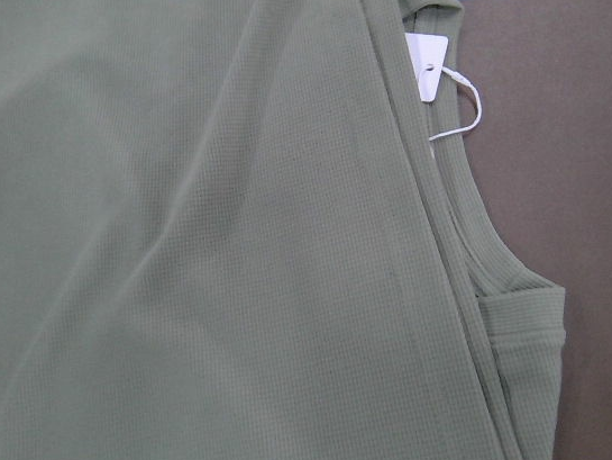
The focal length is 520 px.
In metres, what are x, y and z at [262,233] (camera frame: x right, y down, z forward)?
(-0.023, 0.002, 0.273)

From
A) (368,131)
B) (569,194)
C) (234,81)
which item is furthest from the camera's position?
(234,81)

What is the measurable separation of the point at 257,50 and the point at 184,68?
0.05m

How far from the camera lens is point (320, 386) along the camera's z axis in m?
0.24

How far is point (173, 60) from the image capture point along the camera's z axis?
12.48 inches

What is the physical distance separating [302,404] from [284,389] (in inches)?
0.43

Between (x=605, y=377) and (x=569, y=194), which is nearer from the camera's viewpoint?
(x=605, y=377)

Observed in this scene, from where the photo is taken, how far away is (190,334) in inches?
10.33

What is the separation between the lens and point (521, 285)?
242 mm

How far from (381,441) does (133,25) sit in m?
0.29

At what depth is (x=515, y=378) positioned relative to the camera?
9.02 inches

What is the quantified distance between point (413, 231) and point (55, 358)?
199mm

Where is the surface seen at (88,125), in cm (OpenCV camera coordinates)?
(-13.3, -6.4, 31.5)

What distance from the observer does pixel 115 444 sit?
10.01 inches

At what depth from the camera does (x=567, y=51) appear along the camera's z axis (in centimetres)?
27.3

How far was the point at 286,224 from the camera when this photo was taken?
0.27m

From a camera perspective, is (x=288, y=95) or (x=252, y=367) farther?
(x=288, y=95)

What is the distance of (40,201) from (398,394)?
9.08 inches

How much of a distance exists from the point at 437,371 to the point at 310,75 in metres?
0.17

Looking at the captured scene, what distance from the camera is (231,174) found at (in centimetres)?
28.5

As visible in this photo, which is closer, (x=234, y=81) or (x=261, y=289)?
(x=261, y=289)

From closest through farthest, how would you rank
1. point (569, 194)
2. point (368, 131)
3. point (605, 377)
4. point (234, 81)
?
1. point (605, 377)
2. point (569, 194)
3. point (368, 131)
4. point (234, 81)

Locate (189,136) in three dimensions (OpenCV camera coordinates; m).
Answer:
(-0.067, -0.054, 0.299)
